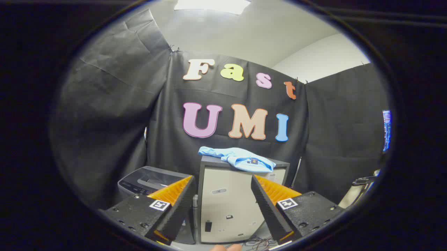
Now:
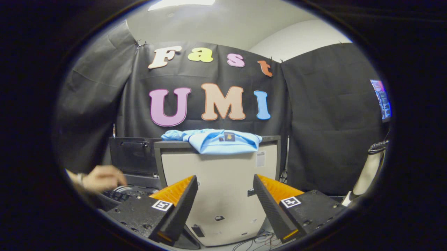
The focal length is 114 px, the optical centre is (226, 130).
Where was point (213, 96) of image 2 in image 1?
[240, 116]
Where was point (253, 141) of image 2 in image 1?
[270, 165]
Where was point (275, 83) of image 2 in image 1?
[297, 106]
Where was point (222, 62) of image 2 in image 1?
[251, 82]
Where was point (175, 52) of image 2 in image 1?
[209, 66]
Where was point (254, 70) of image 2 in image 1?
[279, 92]
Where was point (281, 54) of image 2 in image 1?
[306, 75]
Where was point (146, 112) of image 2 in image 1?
[178, 120]
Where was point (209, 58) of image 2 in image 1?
[240, 77]
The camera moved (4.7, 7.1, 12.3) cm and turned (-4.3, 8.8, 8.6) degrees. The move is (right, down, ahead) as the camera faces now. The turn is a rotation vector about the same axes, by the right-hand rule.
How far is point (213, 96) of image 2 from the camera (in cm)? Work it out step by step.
In image 1: (240, 116)
Lens distortion: too large to triangulate
Depth by eye ≈ 75.6 cm
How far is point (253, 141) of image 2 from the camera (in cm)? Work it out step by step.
In image 1: (270, 165)
Lens distortion: too large to triangulate
Depth by eye ≈ 28.2 cm
